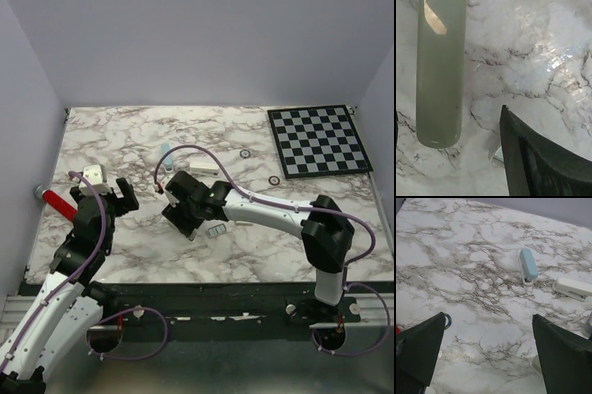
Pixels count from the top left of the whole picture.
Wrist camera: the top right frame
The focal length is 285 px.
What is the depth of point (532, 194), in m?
0.08
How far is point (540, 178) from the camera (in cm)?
7.4
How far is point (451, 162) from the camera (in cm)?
24.0
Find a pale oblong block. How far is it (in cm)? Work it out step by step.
Pixel: (440, 58)
Edges: (417, 59), (463, 61)
Apparent span = √((463 − 417)² + (61 − 59)²) = 46 px
Real span ≈ 2.6 cm
Distance from the camera = focal length × real span / apparent span = 285 × 2.6 / 46 = 16.1 cm
